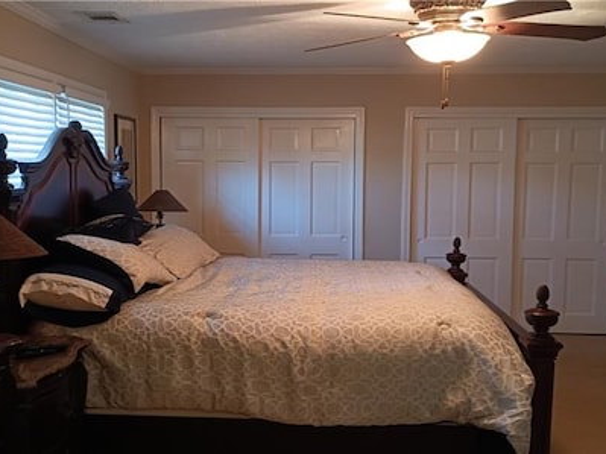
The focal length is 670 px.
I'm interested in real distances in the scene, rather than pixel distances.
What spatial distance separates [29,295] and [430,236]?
3.82 meters

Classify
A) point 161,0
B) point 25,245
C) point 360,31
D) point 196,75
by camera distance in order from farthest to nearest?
point 196,75
point 360,31
point 161,0
point 25,245

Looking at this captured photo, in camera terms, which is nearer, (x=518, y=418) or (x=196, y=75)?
(x=518, y=418)

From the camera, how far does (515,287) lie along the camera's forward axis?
5.85m

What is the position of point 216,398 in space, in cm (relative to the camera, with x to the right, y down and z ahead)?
(-35, 69, 268)

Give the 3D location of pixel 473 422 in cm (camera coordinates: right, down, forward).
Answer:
(67, 77, 268)

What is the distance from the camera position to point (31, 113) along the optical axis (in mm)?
3462

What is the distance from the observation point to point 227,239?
18.9 feet

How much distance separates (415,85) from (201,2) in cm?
281

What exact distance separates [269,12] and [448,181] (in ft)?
9.23

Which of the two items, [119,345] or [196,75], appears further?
[196,75]

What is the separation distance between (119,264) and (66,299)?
0.34 meters

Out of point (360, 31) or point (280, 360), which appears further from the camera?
point (360, 31)

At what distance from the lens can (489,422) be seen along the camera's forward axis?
2644 mm

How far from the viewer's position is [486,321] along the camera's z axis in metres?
2.84

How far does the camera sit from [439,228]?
5.78m

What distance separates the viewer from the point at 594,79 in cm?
563

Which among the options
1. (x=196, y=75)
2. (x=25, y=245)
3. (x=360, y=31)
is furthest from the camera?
(x=196, y=75)

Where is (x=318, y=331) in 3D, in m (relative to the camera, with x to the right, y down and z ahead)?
(0.06, 0.42, 2.70)

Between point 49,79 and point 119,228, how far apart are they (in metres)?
0.93

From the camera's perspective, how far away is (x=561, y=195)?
5.77 m

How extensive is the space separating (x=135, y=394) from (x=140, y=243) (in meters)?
1.07

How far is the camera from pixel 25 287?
8.73 ft
